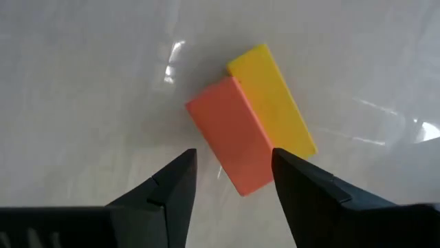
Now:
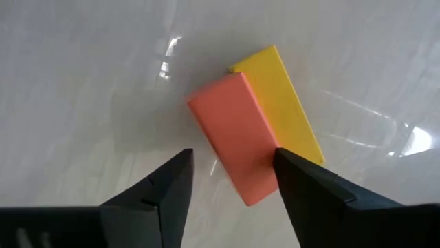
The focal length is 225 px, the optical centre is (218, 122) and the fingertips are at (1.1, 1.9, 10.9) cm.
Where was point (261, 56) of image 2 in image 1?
[252, 56]
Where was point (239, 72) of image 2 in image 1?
[231, 76]
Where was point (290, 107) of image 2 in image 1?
[283, 103]
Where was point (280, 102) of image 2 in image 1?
[273, 99]
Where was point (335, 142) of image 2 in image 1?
[331, 136]
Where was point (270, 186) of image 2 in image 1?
[264, 178]
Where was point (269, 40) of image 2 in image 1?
[260, 41]
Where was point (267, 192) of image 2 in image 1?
[260, 184]
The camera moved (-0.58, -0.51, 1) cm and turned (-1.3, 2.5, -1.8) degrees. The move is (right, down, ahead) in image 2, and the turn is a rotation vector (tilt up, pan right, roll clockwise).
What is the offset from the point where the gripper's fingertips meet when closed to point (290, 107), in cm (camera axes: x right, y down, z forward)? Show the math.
In image 1: (283, 103)
Lens distortion: small
Without the rotation = (283, 103) rotated by (1.3, -2.5, 1.8) degrees = (273, 100)
Disparity in x = 273 − 290 = -17 px
Pixels from centre = 273 − 218 = 55 px
Depth = (focal length × move right − pixels from centre × move ahead) / disparity = (225 × (-0.58) − 55 × 1) / (-17) = (-130.5 − 55) / (-17) = -185.5 / (-17) = 10.9 cm
Right of the camera = (x − centre x) × depth / focal length = (290 − 218) × 10.9 / 225 = 3.5 cm
Down from the camera = (y − centre y) × depth / focal length = (107 − 122) × 10.9 / 225 = -0.7 cm
Offset = (right, down, depth) − fingertips = (3.5, -0.7, 10.9) − (1.1, 1.9, 10.9) = (2.4, -2.6, 0.0) cm
Between the fingers? no
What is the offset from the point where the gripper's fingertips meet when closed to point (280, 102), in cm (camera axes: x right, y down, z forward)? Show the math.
In image 1: (273, 99)
Lens distortion: small
Without the rotation = (273, 99) rotated by (1.3, -2.5, 1.8) degrees = (264, 96)
Disparity in x = 264 − 280 = -16 px
Pixels from centre = 264 − 218 = 46 px
Depth = (focal length × move right − pixels from centre × move ahead) / disparity = (225 × (-0.58) − 46 × 1) / (-16) = (-130.5 − 46) / (-16) = -176.5 / (-16) = 11.0 cm
Right of the camera = (x − centre x) × depth / focal length = (280 − 218) × 11.0 / 225 = 3.0 cm
Down from the camera = (y − centre y) × depth / focal length = (102 − 122) × 11.0 / 225 = -1.0 cm
Offset = (right, down, depth) − fingertips = (3.0, -1.0, 11.0) − (1.1, 1.9, 10.9) = (1.9, -2.9, 0.1) cm
Between the fingers? no
